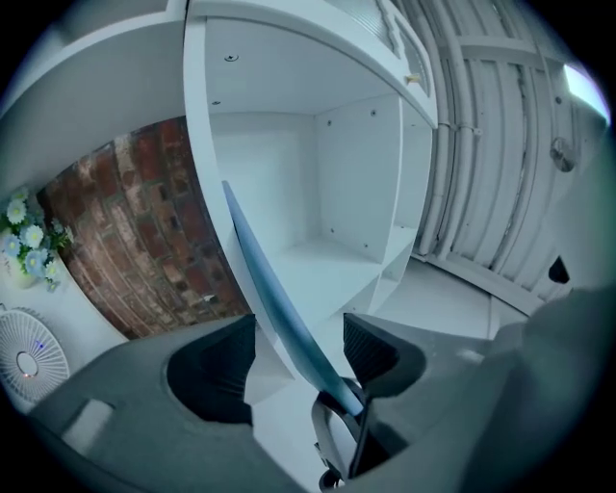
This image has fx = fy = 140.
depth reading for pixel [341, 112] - 272 mm
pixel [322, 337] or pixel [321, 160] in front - Pixel [321, 160]
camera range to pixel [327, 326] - 509 mm
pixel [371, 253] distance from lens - 375 mm
